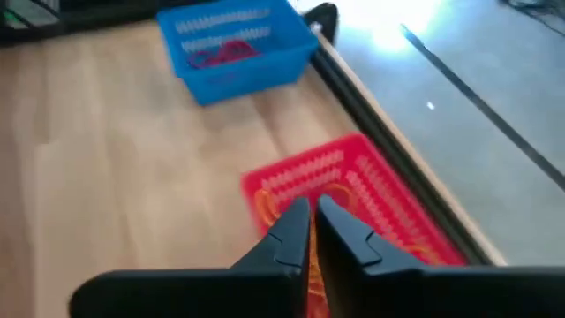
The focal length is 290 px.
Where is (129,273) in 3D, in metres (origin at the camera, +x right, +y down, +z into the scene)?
(-0.020, 0.014, 0.035)

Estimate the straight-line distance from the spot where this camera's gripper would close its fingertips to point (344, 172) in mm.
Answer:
168

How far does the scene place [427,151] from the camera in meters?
1.400

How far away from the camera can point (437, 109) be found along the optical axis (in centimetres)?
155.8

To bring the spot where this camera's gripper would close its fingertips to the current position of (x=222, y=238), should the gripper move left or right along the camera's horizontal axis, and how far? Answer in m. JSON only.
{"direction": "left", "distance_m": 0.068}

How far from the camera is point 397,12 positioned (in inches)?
80.73

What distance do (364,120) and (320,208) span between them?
9.59 inches

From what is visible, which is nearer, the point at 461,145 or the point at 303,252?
the point at 303,252

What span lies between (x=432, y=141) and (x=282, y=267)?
1560 mm

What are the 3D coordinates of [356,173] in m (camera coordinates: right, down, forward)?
(0.062, 0.013, 0.264)

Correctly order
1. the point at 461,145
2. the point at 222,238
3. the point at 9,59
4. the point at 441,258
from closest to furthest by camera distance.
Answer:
the point at 441,258 < the point at 222,238 < the point at 9,59 < the point at 461,145

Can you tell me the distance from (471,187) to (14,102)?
5.014 feet

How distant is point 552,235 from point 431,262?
1444 millimetres

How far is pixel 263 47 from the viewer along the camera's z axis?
0.385 metres

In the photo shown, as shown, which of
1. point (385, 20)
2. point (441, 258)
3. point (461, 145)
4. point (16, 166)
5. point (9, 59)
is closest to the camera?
point (441, 258)

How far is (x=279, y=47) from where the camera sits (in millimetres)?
383

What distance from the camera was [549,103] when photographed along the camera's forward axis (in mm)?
1643

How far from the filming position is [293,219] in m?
0.082

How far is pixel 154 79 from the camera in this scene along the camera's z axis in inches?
13.52

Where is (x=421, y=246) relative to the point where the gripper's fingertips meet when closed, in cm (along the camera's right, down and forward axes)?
(9.0, 4.8, 10.8)

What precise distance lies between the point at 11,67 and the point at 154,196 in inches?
10.29

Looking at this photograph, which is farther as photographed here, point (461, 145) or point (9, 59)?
point (461, 145)

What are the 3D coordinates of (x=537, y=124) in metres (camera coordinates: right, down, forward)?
(1.354, -0.187, 1.549)

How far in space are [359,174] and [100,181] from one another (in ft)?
0.796

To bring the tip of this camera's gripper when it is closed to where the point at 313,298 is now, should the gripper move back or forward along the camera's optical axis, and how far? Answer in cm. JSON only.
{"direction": "forward", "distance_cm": 10.9}

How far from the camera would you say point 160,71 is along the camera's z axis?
1.153ft

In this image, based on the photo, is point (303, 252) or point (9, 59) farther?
point (9, 59)
